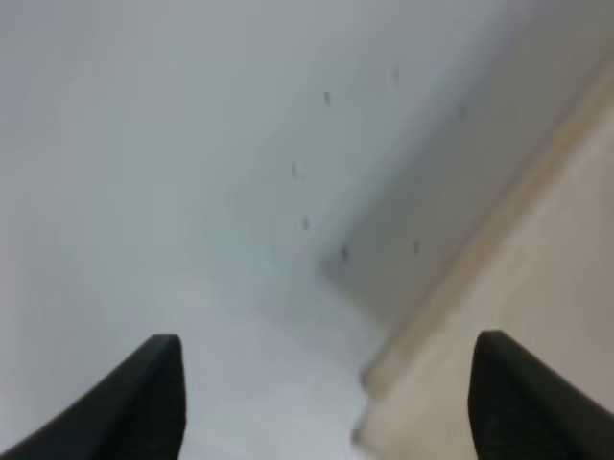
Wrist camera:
What's the depth to the point at (537, 104)? A rough figure will do.
=> About 26 cm from the camera.
Distance between the point at (441, 206) and the point at (360, 142) please
A rough figure will do.
=> I get 5 cm.
need distance the point at (206, 56) to the point at (537, 104)
A rough figure will do.
=> I'd say 15 cm.
